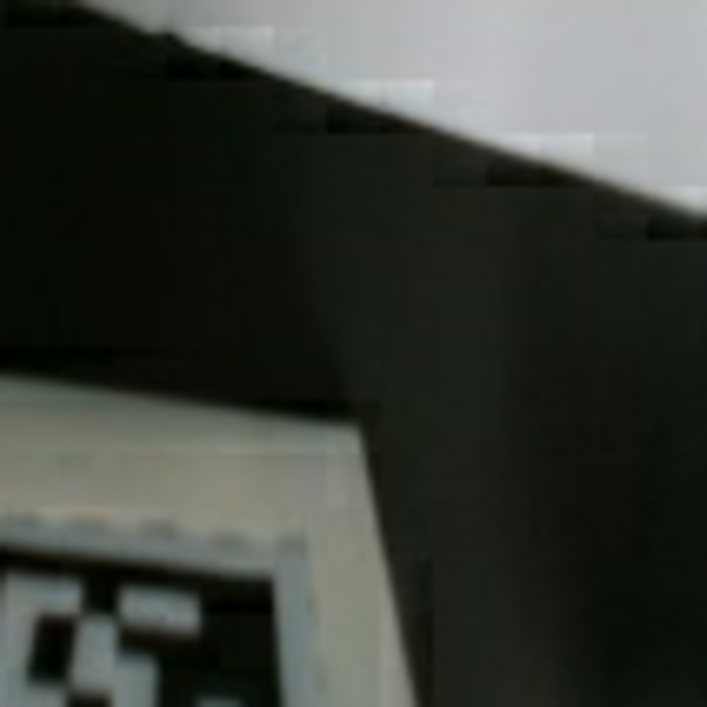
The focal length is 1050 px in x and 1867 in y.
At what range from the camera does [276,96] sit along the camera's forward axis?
0.269ft

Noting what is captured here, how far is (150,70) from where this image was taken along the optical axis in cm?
8.0

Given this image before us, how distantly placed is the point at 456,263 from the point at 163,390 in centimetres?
2.4

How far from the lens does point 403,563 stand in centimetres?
9.1

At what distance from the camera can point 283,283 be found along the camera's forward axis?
0.085 metres

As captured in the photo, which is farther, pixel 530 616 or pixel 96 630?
pixel 530 616

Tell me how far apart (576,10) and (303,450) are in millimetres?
28

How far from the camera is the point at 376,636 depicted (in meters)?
0.066

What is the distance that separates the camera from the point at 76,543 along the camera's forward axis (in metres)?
0.067

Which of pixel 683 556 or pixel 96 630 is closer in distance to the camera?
pixel 96 630

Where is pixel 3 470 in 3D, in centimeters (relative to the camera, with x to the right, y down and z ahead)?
(-2.4, 0.5, 7.2)

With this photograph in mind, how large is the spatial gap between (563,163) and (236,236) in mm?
26

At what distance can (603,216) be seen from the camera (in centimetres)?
8.7

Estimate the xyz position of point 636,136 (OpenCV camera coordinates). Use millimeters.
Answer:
(22, -10, 86)

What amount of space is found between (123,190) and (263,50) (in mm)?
13

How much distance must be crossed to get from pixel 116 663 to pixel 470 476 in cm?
3.8

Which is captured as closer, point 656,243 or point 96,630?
point 96,630

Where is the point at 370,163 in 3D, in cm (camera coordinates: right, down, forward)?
(0.1, -0.8, 8.4)

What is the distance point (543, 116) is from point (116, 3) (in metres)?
0.034

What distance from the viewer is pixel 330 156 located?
0.273 feet

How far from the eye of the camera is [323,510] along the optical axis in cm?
7.6
